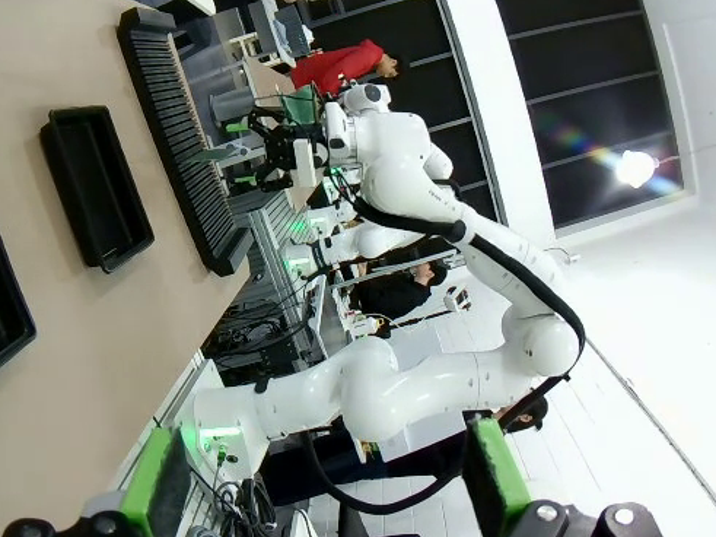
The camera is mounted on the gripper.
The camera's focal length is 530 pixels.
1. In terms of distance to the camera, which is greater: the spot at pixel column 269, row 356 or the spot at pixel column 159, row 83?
spot at pixel column 269, row 356
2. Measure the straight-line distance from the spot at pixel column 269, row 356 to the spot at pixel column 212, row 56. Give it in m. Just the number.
2.23
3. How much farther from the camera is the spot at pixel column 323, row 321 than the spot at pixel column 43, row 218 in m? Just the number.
2.09
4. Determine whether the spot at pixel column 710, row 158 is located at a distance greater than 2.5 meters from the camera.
yes
